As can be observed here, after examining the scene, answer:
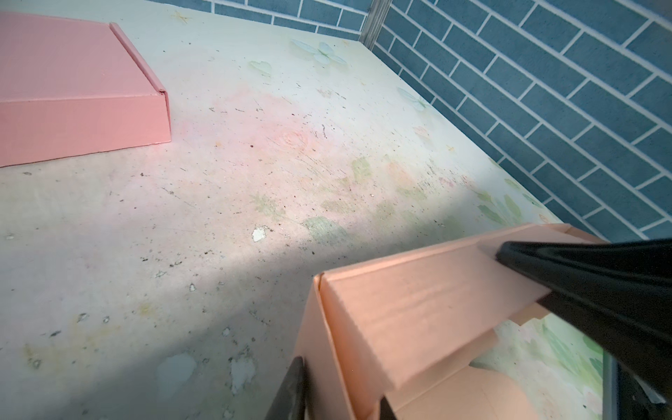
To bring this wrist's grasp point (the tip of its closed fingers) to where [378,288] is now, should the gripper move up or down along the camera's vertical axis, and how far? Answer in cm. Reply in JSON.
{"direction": "up", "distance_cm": 3.2}

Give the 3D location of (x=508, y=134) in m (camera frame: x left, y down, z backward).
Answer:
(-0.410, -0.201, -0.533)

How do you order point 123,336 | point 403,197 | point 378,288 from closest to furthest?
1. point 378,288
2. point 123,336
3. point 403,197

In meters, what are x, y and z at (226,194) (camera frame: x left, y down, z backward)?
(0.089, -0.029, -0.208)

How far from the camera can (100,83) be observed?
0.170 m

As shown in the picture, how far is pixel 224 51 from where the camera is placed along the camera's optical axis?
0.346 m

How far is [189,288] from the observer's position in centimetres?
15.7

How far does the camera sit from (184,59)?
0.982 ft

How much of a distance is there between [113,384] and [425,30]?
799 mm

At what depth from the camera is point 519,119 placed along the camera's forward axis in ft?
1.676

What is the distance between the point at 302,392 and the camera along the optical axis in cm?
7.6

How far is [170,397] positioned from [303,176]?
19.8cm

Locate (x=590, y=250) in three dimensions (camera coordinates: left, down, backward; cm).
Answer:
(-10.5, 0.7, -9.3)

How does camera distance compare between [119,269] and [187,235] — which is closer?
[119,269]

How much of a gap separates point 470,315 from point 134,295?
0.178 m

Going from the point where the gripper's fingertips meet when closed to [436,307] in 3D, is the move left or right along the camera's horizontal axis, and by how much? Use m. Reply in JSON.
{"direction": "right", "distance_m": 0.037}

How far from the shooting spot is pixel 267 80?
345mm

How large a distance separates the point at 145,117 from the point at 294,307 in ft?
0.608

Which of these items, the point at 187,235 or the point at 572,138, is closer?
the point at 187,235

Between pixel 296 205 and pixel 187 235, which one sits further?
pixel 296 205

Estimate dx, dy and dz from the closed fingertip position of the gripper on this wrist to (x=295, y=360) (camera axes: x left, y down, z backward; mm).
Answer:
(11, -4, 4)

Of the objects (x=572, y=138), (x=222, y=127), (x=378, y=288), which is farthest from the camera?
(x=572, y=138)

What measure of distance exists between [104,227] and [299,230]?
137 mm

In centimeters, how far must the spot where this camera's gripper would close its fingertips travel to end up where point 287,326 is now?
7.8

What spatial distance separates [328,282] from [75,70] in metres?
0.234

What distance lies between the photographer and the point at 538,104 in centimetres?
48.2

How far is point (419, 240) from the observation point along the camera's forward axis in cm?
27.1
